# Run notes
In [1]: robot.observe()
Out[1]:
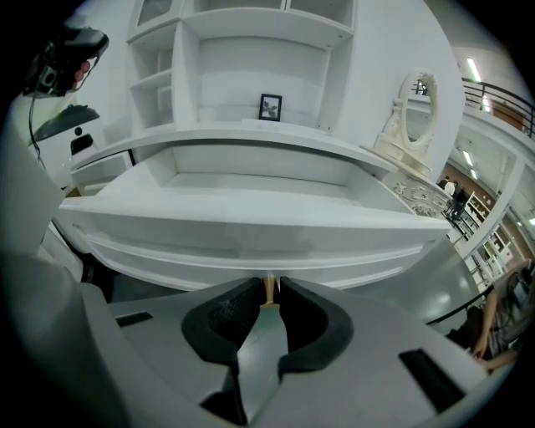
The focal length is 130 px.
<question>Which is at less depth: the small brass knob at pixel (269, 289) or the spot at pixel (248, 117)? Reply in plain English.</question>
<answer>The small brass knob at pixel (269, 289), it seems.</answer>
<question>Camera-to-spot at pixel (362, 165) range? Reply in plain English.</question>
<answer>Approximately 30.2 cm.</answer>
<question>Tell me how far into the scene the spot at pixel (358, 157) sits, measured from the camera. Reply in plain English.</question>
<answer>Close to 20.9 cm.</answer>
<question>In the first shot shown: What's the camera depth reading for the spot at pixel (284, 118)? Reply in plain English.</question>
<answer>It's 61.4 cm away.</answer>
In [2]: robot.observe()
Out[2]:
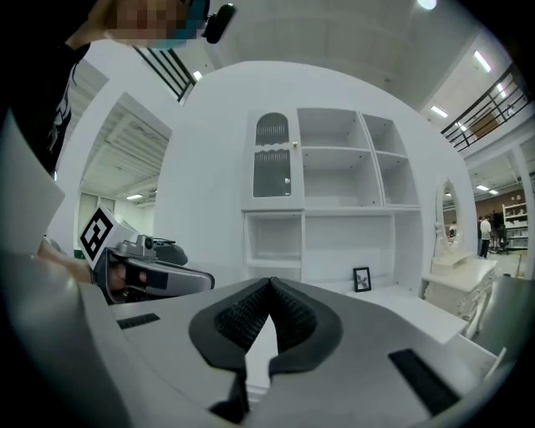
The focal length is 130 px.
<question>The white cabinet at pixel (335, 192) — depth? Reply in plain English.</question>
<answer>79.4 cm, roughly.</answer>
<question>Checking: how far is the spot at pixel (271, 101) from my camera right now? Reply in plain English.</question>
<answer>About 100.4 cm.</answer>
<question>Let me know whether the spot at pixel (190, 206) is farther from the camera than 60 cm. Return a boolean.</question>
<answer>true</answer>
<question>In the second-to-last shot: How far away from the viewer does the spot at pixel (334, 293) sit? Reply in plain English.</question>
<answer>The spot at pixel (334, 293) sits about 6.8 cm away.</answer>
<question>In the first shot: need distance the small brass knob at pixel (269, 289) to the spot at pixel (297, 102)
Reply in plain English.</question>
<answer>Roughly 86.0 cm.</answer>
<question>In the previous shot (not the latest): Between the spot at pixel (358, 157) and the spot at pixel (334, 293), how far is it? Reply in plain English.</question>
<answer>Straight line: 25.4 cm.</answer>
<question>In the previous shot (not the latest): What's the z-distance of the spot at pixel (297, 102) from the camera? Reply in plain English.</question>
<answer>Its depth is about 57.4 cm.</answer>
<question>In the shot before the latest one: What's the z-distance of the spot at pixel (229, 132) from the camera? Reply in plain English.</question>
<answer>Somewhere near 17.9 cm.</answer>
